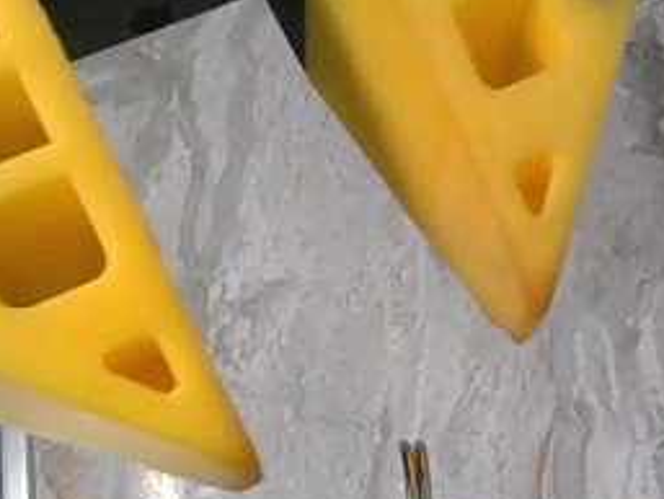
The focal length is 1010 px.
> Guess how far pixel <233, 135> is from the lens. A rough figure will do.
around 17 inches
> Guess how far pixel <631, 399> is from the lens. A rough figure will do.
around 13 inches
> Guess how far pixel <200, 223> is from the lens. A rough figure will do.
around 17 inches
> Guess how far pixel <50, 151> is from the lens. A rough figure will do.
around 4 inches
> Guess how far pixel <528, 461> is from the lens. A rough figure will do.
around 13 inches
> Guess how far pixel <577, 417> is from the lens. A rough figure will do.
around 14 inches
